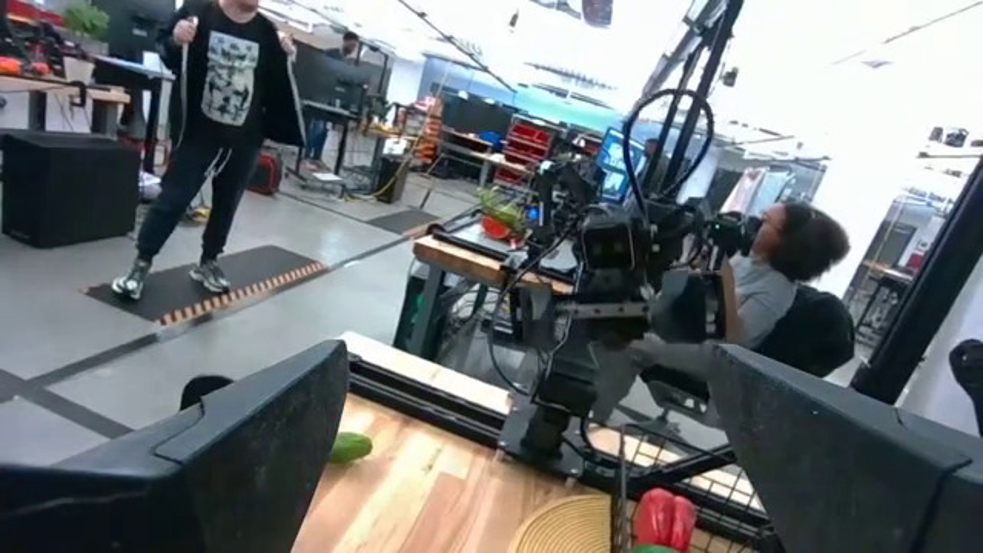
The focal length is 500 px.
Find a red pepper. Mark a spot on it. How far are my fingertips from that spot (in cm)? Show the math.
Where the fingertips would meet: at (540, 367), depth ~ 11.0 cm
Red pepper: at (667, 513), depth ~ 58.8 cm
Ahead = object depth - fingertip depth = 58.8 - 11.0 = 47.8 cm
Right of the fingertips ~ 19.6 cm
Down from the fingertips ~ 25.9 cm
Total distance = sqrt(ahead**2 + right**2 + down**2) = sqrt(47.8**2 + 19.6**2 + 25.9**2) = 57.8 cm
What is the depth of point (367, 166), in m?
5.69
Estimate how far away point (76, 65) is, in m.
3.07
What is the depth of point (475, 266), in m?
1.74
